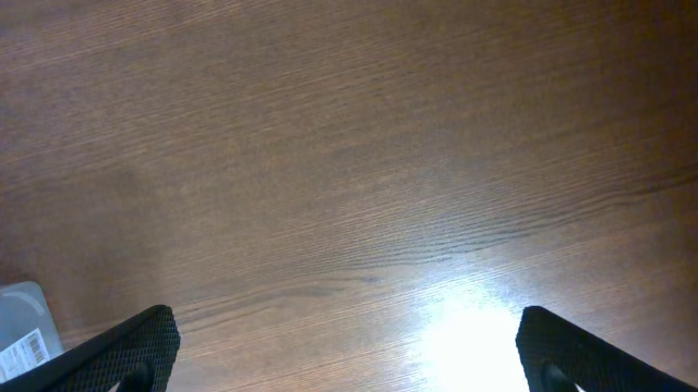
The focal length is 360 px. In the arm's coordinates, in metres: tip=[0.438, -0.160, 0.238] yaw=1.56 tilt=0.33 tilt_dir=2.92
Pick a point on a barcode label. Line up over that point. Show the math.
Barcode label: at (25, 354)
Spot straight below the gripper: (328, 203)
Offset right in the picture ~ -0.257 m
Offset up in the picture ~ -0.123 m
Picture right, in the arm's axes = (cos(yaw), sin(yaw)) = (cos(1.56), sin(1.56)) = (0.011, 1.000)
Picture up, in the arm's axes = (-sin(yaw), cos(yaw)) = (-1.000, 0.011)
Move = offset right * picture right + offset up * picture up = -0.257 * (0.011, 1.000) + (-0.123) * (-1.000, 0.011) = (0.120, -0.258) m
Target = tip + move = (0.438, -0.160) + (0.120, -0.258) = (0.558, -0.418) m
Length of the move = sqrt(0.120**2 + (-0.258)**2) = 0.285 m
Lined up before moving (within 0.02 m)? 0.285 >= 0.02, so no
